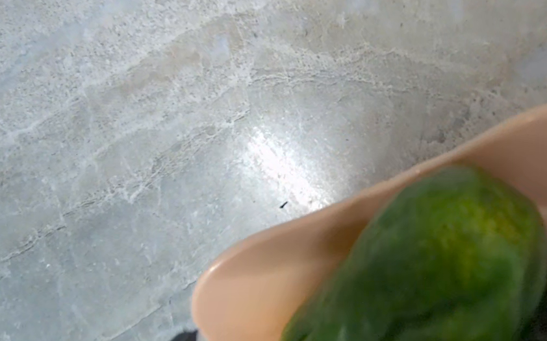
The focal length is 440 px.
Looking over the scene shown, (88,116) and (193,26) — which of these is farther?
(88,116)

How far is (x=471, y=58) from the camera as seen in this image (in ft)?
0.44

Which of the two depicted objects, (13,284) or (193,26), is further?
(13,284)

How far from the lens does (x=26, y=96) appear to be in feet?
0.79

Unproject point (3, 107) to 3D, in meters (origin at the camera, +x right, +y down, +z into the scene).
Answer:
(-0.130, -0.032, 0.249)

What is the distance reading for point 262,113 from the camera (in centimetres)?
18.1

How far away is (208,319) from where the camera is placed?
13.3 centimetres

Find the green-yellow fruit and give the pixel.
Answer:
(400, 327)

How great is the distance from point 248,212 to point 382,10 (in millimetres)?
98

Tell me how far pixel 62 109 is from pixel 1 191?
0.213ft

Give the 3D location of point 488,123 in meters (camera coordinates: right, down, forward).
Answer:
(0.074, -0.015, 0.139)

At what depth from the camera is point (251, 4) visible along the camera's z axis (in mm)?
170

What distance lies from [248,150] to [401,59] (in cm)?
7.4

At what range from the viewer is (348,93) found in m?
0.16

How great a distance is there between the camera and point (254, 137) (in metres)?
0.19

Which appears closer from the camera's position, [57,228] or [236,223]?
[236,223]

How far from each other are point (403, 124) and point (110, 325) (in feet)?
0.61

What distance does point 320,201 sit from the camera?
7.08 inches
